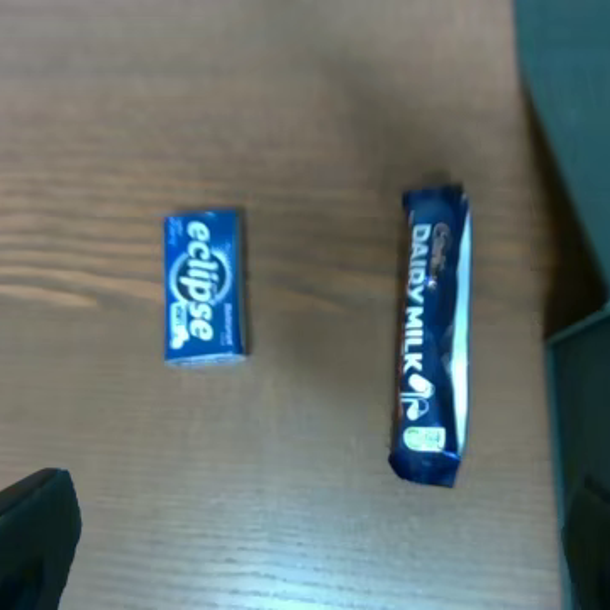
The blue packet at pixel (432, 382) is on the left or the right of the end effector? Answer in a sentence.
To grasp the blue packet at pixel (432, 382), the jaws have to slide right.

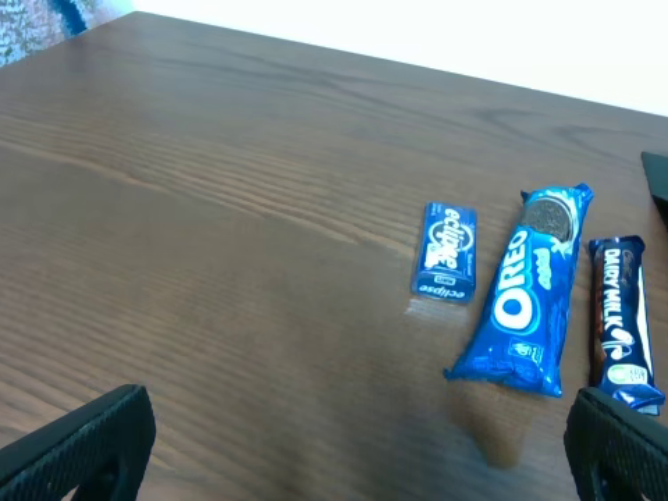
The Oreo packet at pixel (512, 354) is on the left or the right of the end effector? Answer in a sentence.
To grasp the Oreo packet at pixel (512, 354), the jaws have to slide right.

